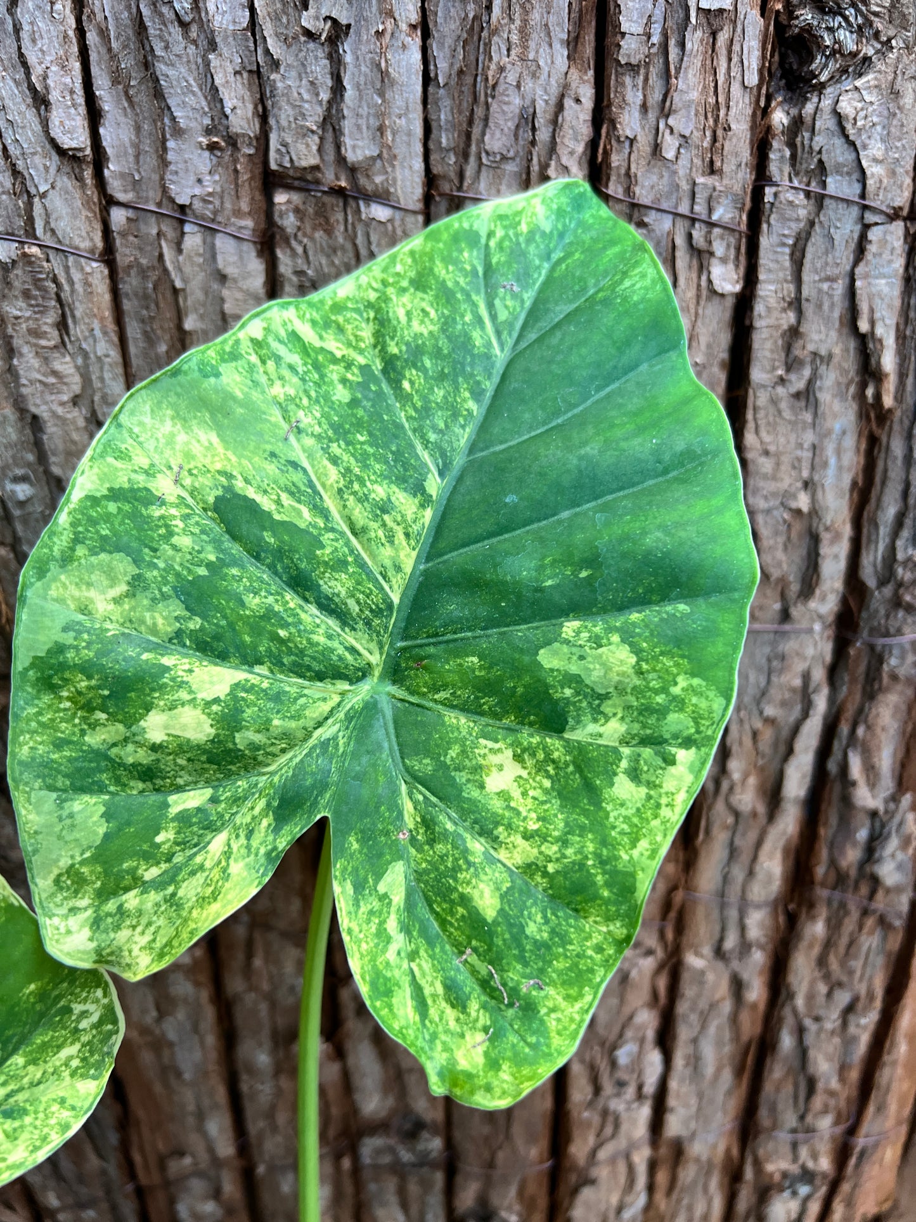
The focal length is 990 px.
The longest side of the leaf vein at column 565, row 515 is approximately one hundred millimetres.
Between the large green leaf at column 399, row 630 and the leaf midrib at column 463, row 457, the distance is sixty-two millimetres.
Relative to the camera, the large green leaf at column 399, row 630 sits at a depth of three hundred thirty-five millimetres.
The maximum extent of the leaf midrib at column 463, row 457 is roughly one hundred sixty-eight millimetres.
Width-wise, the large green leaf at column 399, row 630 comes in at two hundred twenty-five millimetres.
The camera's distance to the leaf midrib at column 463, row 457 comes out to three hundred twenty-four millimetres.
